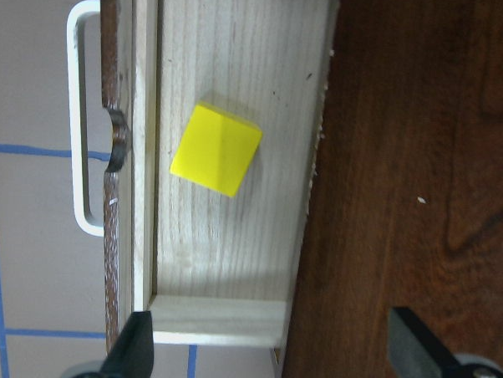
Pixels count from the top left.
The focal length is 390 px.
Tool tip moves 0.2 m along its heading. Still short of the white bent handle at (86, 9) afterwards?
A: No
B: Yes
A
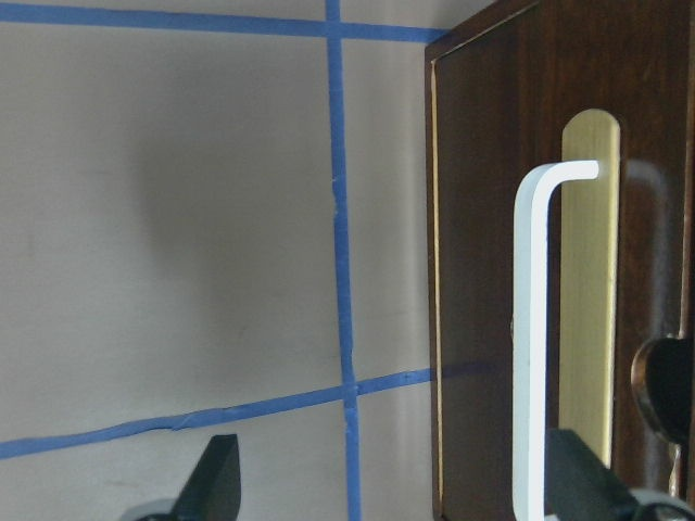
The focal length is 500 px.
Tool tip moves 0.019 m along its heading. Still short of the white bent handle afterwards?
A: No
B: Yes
B
